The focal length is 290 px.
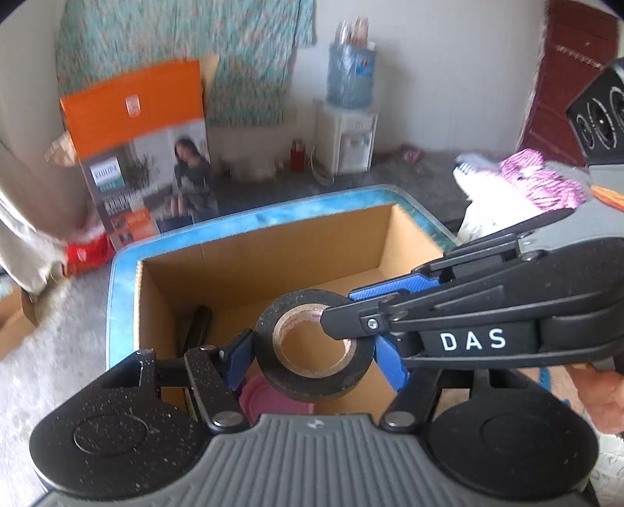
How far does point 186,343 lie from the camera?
309 millimetres

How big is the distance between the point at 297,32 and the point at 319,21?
0.476ft

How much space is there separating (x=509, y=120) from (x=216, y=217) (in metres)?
2.707

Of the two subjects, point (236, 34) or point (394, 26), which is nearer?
point (236, 34)

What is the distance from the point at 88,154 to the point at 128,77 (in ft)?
0.879

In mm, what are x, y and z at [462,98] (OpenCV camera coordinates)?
(1143, -1297, 1750)

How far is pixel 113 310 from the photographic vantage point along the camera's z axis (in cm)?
35.5

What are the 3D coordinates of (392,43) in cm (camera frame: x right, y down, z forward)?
(48.3, -136.7, 135.1)

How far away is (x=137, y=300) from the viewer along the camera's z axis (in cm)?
23.0

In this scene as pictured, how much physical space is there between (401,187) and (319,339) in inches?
56.78

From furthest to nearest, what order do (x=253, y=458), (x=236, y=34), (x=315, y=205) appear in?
(x=236, y=34) > (x=315, y=205) > (x=253, y=458)

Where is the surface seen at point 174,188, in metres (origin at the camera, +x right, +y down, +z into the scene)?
(-0.491, -0.277, 0.917)

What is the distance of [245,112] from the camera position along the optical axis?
1.414m

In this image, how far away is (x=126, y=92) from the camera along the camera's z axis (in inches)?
23.65

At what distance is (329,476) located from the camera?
4.3 cm

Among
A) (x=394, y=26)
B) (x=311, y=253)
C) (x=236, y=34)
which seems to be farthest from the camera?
(x=394, y=26)

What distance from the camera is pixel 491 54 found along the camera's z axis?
4.964ft

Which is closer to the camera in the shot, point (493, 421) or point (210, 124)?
point (493, 421)

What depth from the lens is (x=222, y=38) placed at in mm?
1076

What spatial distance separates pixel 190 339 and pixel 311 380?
228 millimetres

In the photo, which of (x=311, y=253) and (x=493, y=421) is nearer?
(x=493, y=421)

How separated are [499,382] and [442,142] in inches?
93.51

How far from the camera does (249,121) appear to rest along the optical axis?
1.457 metres
